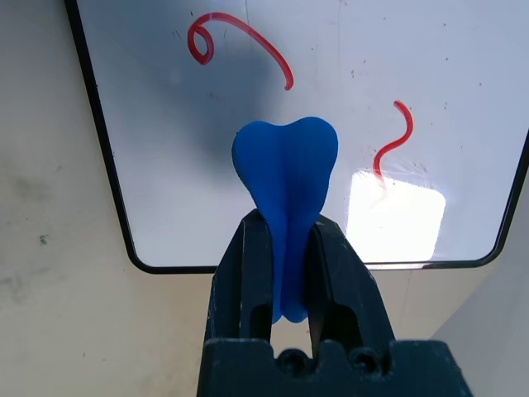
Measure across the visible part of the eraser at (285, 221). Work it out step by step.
True size ≈ 6.8 cm
Opposite edges: (285, 125), (285, 316)
Size in the image = 316 − 125 = 191 px
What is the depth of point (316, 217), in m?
0.107
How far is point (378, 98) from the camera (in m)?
0.160
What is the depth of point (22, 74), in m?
0.140
